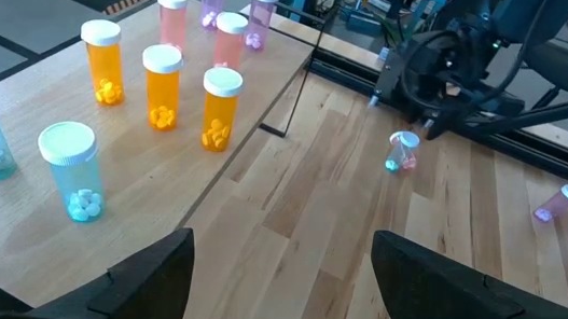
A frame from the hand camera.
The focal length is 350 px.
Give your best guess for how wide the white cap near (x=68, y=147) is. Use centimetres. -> approx. 2.8 centimetres
